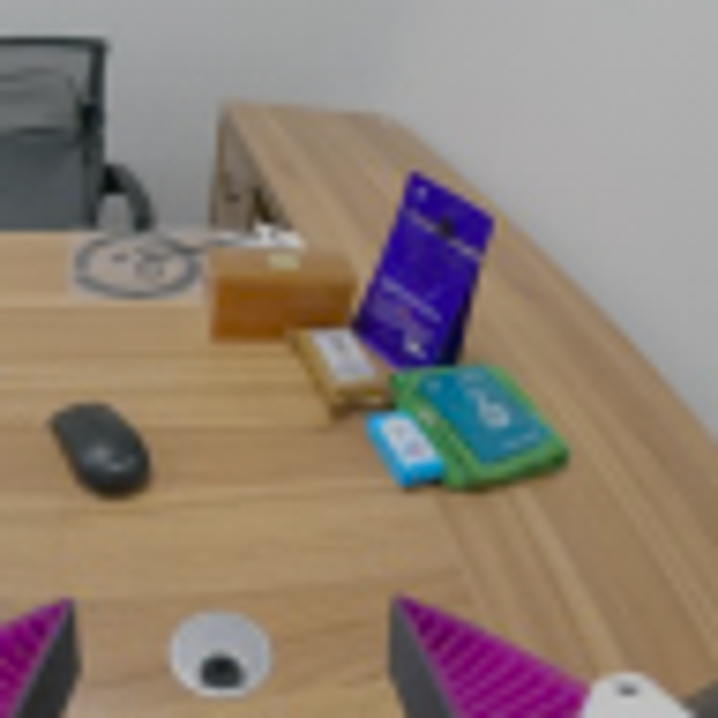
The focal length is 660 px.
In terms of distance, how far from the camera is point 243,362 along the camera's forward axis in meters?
0.666

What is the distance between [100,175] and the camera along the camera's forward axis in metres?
1.289

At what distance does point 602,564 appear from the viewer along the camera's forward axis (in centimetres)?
55.8

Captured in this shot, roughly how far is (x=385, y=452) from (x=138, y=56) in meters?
1.572

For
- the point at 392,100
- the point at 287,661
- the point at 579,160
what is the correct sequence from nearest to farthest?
the point at 287,661, the point at 579,160, the point at 392,100

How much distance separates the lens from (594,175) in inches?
41.40

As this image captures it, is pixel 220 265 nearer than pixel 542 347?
Yes

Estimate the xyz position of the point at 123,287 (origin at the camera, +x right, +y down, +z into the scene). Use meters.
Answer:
(-0.271, -0.084, 0.725)

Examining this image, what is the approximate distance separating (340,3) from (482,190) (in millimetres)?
866

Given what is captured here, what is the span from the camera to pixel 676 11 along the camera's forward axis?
0.812m

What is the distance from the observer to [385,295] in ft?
2.381

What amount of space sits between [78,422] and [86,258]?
1.084 feet

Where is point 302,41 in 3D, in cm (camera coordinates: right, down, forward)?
(-13.6, -95.1, 179.7)

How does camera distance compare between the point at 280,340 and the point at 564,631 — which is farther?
the point at 280,340

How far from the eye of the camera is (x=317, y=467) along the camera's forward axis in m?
0.572

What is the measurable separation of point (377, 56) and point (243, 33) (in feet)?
1.304

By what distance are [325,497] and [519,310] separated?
491 millimetres

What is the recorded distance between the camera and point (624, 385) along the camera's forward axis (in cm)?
83.0

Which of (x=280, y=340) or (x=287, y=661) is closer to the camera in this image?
(x=287, y=661)

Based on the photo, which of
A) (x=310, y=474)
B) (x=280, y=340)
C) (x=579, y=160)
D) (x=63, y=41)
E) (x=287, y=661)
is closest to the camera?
(x=287, y=661)

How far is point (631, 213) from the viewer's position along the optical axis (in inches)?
38.67

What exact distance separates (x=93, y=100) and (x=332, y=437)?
1.125 metres

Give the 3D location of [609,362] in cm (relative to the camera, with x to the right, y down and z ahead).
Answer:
(35.2, 0.4, 86.6)
